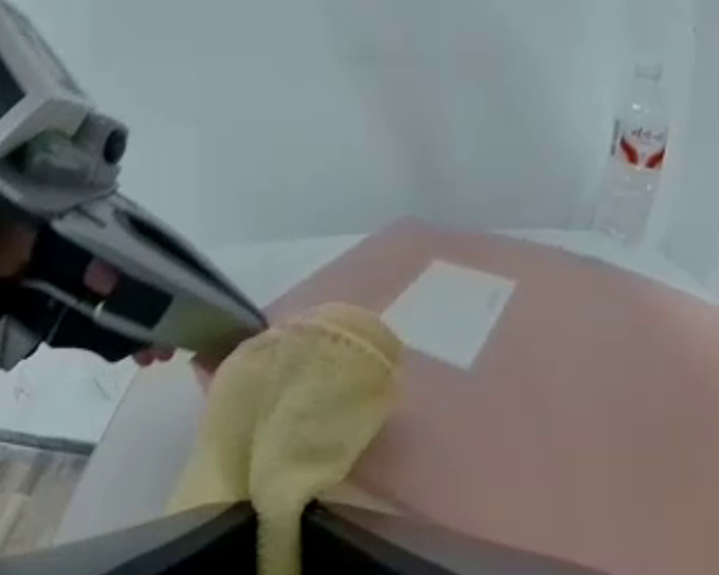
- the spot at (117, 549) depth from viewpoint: 5 cm
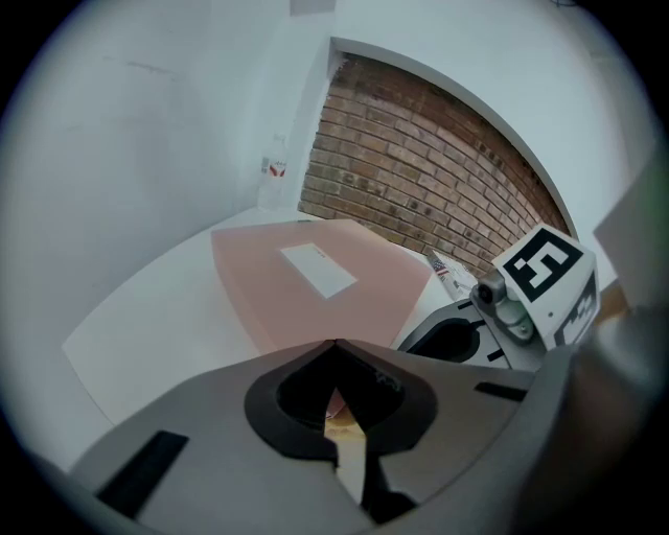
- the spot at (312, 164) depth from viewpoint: 61 cm
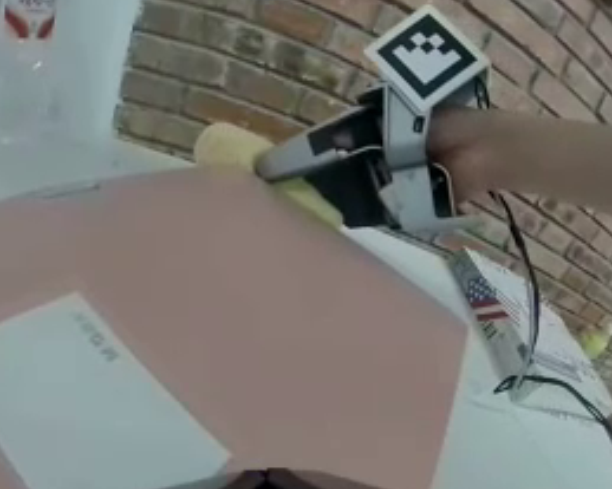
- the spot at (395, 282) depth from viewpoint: 24 cm
